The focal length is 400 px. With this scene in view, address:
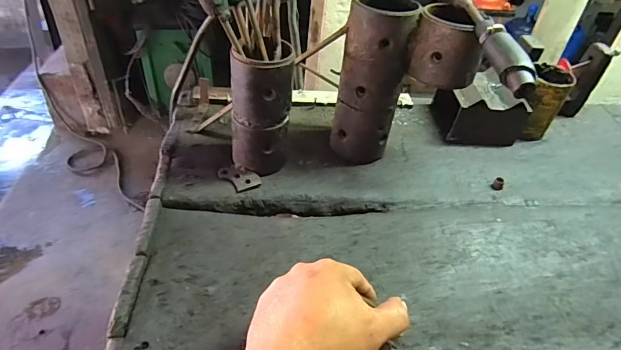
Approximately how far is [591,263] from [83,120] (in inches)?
87.67

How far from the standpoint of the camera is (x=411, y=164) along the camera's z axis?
2.104ft

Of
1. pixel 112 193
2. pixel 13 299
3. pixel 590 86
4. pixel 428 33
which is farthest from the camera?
pixel 112 193

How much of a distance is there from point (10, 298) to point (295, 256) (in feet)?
4.365

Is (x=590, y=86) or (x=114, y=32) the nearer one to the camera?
(x=590, y=86)

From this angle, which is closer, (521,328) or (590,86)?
(521,328)

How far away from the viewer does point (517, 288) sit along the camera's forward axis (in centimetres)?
48.4

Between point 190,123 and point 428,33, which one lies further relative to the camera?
point 190,123

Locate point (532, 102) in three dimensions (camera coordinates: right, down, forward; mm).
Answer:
(368, -119, 665)

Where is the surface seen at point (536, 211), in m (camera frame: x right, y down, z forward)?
(0.329, 0.053, 0.585)

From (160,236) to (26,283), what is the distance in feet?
4.059

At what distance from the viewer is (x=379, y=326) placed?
31.3 centimetres

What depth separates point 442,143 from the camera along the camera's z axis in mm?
690

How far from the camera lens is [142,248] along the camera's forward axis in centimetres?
46.6

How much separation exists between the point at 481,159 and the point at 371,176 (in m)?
0.200

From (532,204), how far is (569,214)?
2.02 inches

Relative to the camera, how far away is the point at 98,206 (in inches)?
68.33

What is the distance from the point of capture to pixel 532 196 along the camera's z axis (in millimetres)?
605

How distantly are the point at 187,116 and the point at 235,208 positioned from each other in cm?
21.9

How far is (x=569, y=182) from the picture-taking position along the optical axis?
635mm

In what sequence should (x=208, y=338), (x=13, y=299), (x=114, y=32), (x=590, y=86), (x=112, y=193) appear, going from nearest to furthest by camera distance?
(x=208, y=338)
(x=590, y=86)
(x=13, y=299)
(x=112, y=193)
(x=114, y=32)

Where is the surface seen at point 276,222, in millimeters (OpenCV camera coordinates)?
(-46, 63, 533)

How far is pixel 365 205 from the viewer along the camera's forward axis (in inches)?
22.60
